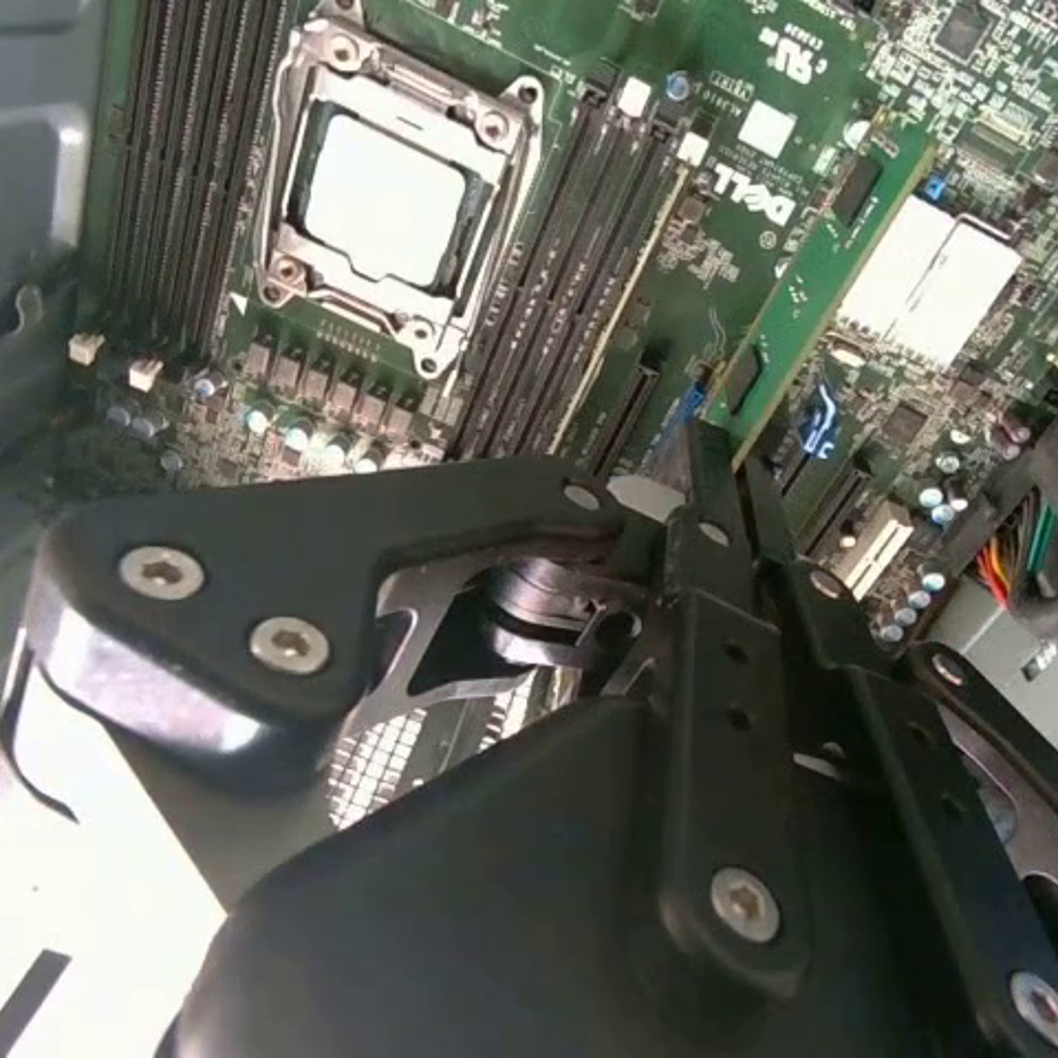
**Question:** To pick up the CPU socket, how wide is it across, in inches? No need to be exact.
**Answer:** ~3 inches

